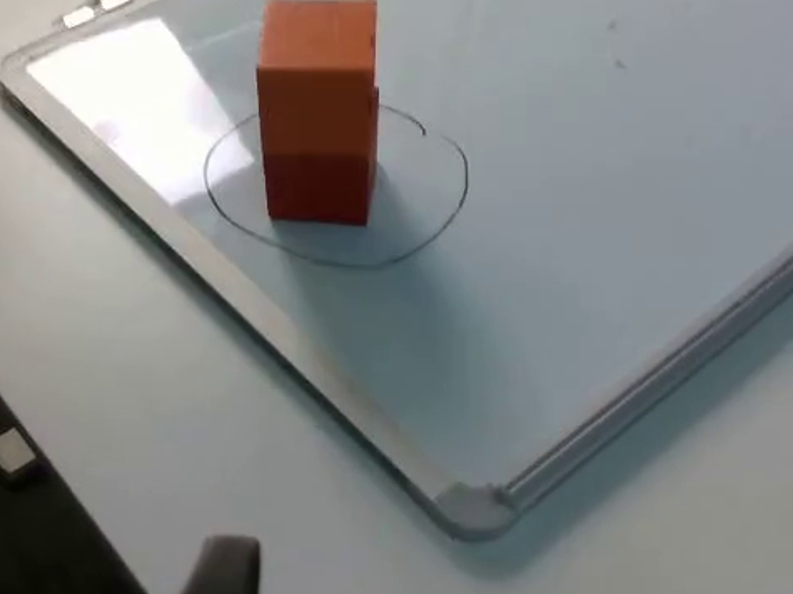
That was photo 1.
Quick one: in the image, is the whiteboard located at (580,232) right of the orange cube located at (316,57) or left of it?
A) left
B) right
B)
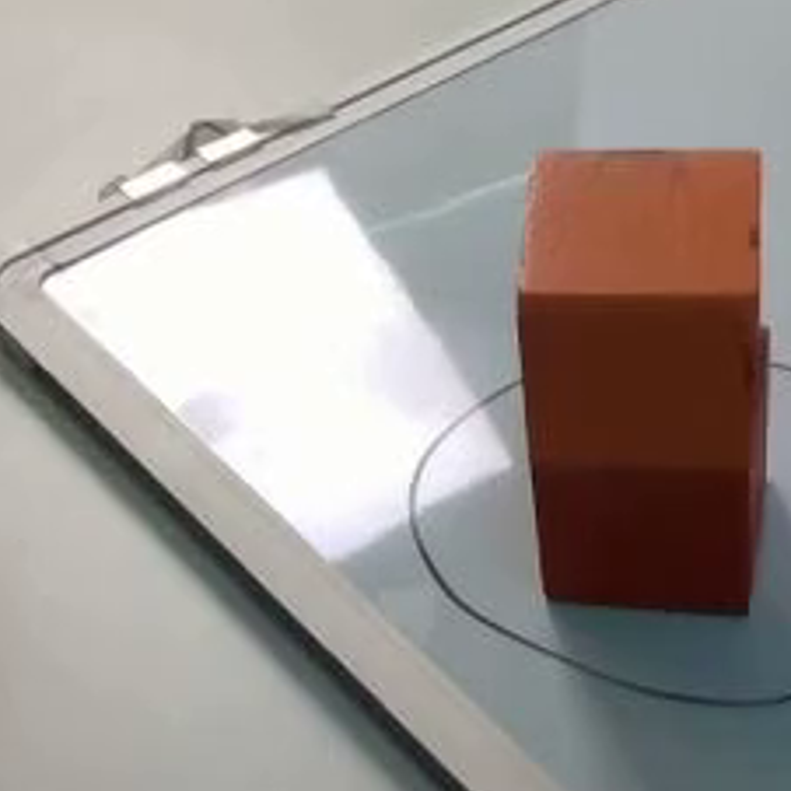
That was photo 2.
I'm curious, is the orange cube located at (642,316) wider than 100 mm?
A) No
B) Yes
A)
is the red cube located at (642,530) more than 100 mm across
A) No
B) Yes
A)
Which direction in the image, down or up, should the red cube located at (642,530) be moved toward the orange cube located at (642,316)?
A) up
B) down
A)
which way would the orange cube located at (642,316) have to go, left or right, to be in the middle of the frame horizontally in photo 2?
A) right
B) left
B)
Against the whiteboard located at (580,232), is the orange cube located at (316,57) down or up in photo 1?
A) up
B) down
A)
